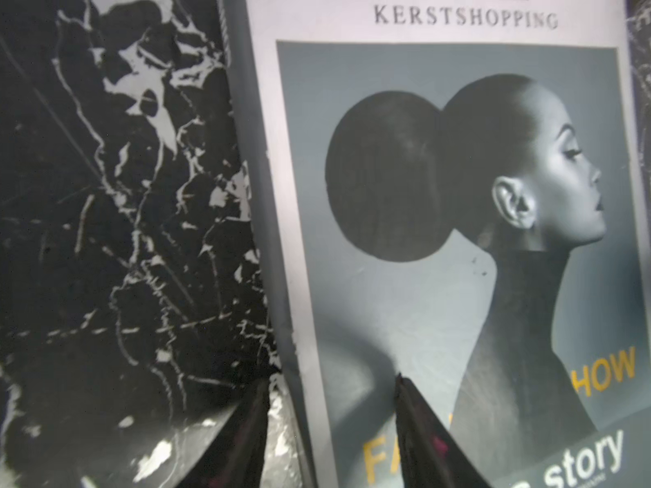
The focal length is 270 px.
1. Compare pixel column 78, row 201 with pixel column 608, row 267: which one is closer to the camera?
A) pixel column 608, row 267 B) pixel column 78, row 201
B
2. Which is further into the scene, pixel column 623, row 77 or pixel column 371, row 27?
A) pixel column 623, row 77 B) pixel column 371, row 27
A
3. Roughly how far is pixel column 623, row 77 from pixel column 608, row 267 in the actual scene?
A) 8 centimeters B) 14 centimeters
A
4. What's the distance from my viewpoint to pixel column 272, row 278?
A) 14 centimeters B) 10 centimeters
B
5. Could you estimate how far pixel column 446, row 236 is from the camera?
A) 10 centimeters B) 16 centimeters C) 25 centimeters
A
6. 8 centimeters: is pixel column 192, row 325 farther than that from the camera?
A) Yes B) No
A
7. Roughly how far is pixel column 272, row 278 from pixel column 446, row 236 in the actual scene?
A) 3 centimeters B) 4 centimeters C) 6 centimeters
C
